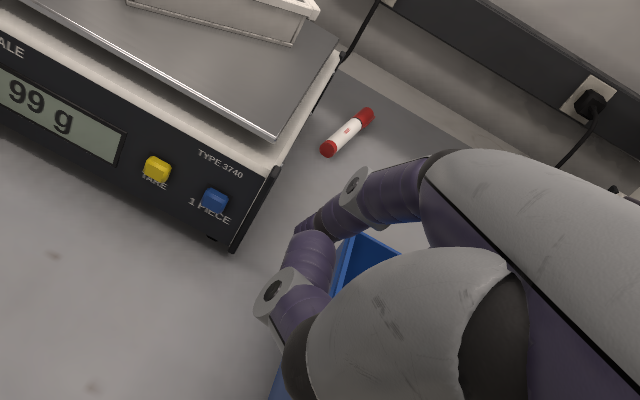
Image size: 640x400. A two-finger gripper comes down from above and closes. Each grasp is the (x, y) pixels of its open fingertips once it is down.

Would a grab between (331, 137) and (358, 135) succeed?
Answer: No

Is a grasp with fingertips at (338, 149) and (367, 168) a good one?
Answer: No

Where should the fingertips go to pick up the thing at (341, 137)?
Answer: [[335, 124], [360, 143]]

